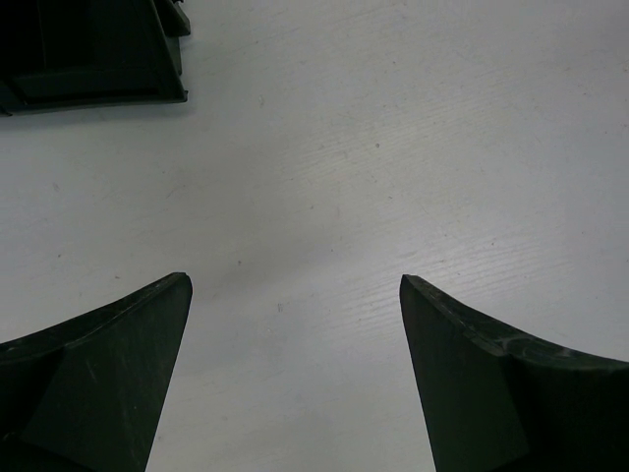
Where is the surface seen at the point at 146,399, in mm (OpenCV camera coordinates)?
(-47, 47, 113)

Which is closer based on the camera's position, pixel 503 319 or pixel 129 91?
pixel 129 91

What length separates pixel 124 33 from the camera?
0.274 meters

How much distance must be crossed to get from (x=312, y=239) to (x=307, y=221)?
1.4 cm

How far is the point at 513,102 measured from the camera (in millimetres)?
272

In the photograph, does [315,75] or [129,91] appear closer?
[129,91]

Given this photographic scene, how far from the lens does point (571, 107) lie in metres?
0.271

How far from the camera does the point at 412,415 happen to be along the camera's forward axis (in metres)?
0.294

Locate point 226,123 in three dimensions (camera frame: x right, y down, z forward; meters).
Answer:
(-0.059, -0.084, 0.280)

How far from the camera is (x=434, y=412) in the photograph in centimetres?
11.0

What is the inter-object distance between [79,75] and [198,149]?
0.278 ft

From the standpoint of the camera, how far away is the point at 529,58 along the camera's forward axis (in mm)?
269

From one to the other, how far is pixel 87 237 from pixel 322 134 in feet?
0.633

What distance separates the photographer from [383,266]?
28.5 cm

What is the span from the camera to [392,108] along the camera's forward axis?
27.5 cm

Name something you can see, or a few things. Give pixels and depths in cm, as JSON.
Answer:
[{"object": "tray", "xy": [99, 49], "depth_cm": 27.5}]

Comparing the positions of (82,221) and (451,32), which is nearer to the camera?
(451,32)

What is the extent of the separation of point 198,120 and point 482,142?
206 millimetres
